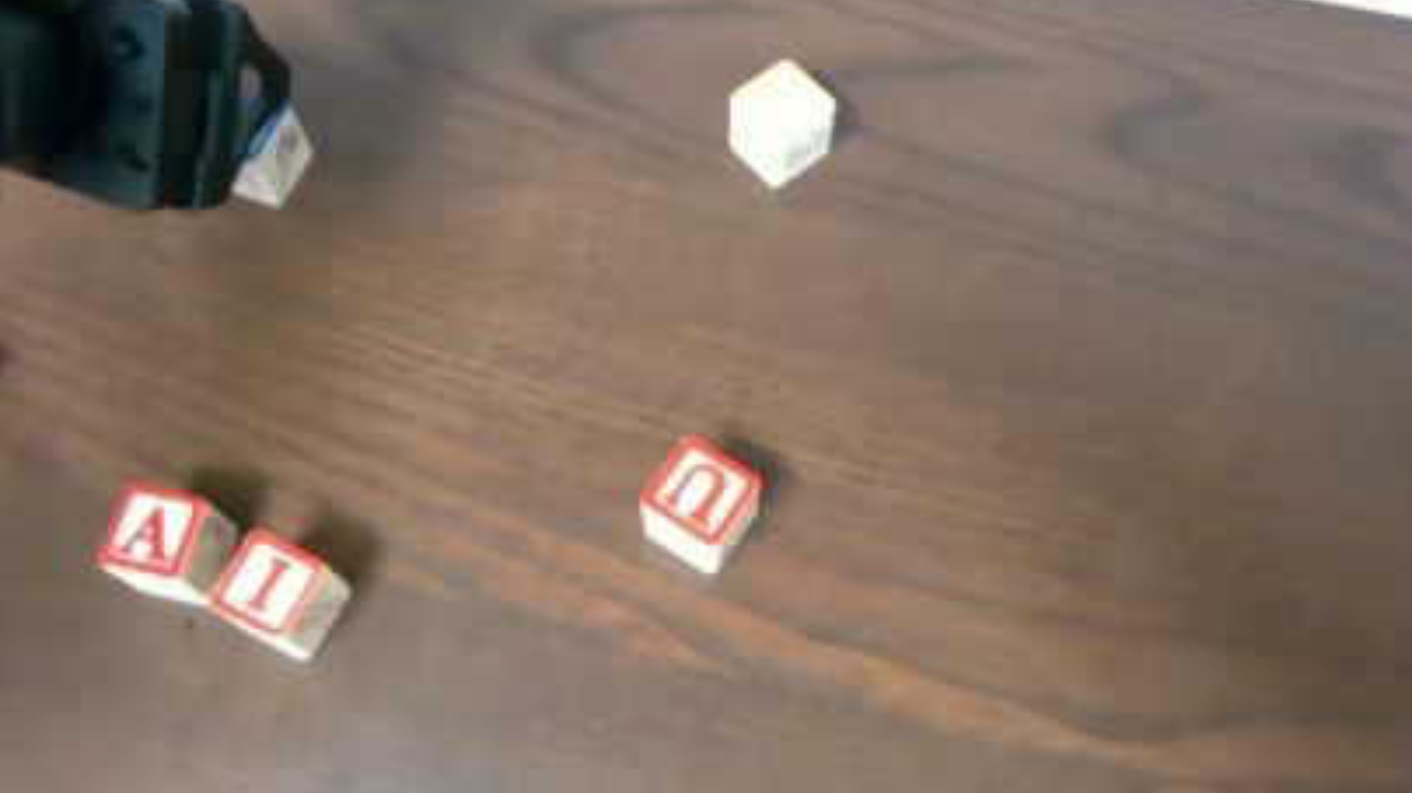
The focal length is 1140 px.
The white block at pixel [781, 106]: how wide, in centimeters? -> Best guess: 4.0 centimeters.
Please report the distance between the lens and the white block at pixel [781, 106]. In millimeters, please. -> Looks like 437 millimeters.
